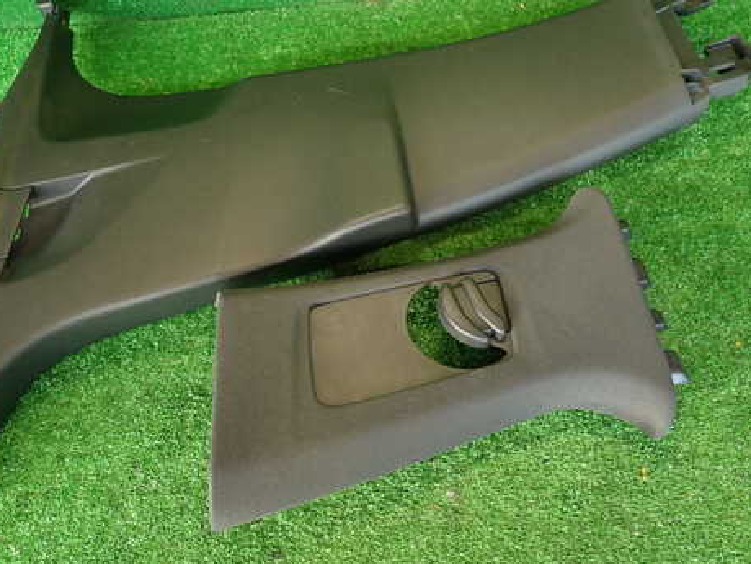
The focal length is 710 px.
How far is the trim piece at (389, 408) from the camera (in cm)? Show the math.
Edges: (211, 411), (655, 316)
Physical size ≈ 35.8 cm
Apparent size = √((655 - 211)² + (411 - 316)²) = 454 px
Distance = focal length · physical size / apparent size = 710 · 35.8 / 454 = 56.0 cm
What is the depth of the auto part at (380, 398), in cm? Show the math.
Edges: (210, 466), (679, 367)
Physical size ≈ 37.7 cm
Apparent size = √((679 - 210)² + (466 - 367)²) = 479 px
Distance = focal length · physical size / apparent size = 710 · 37.7 / 479 = 55.9 cm
